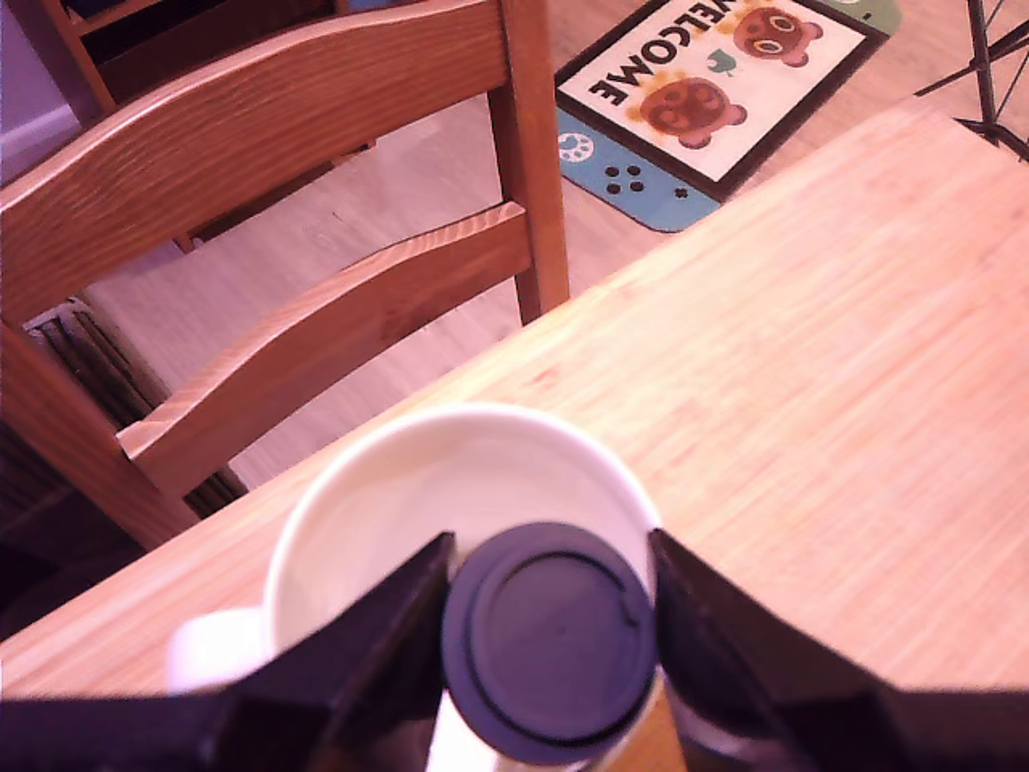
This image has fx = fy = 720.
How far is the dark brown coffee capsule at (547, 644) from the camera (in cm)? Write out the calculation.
Real size ≈ 3.2 cm
Edge pixels: (441, 644), (655, 644)
Size in the image = 655 - 441 = 214 px
Distance from the camera = focal length · real size / size in the image = 720 · 3.2 / 214 = 10.8 cm
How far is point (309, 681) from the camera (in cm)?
8.0
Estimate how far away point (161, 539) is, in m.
0.423
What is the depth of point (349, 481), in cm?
16.0
